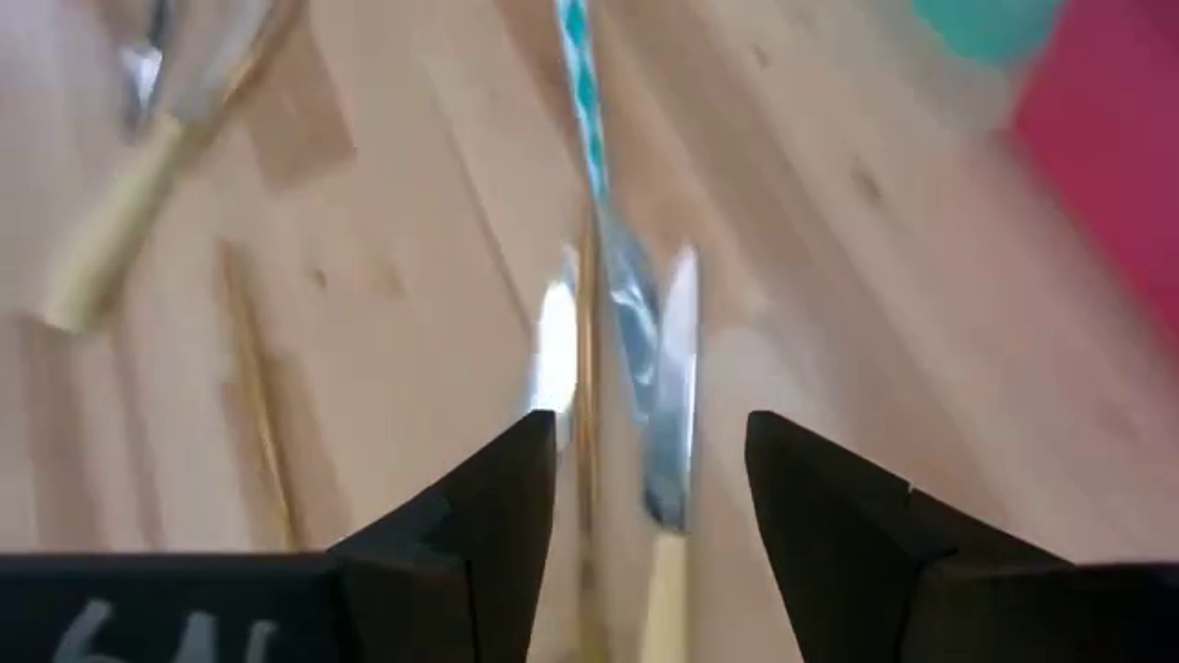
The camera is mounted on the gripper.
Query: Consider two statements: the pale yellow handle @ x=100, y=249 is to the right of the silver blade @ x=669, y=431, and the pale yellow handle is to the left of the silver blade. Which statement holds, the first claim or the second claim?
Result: the second claim
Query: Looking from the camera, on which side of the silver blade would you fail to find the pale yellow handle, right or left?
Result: right
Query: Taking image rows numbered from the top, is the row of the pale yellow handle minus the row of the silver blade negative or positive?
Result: negative
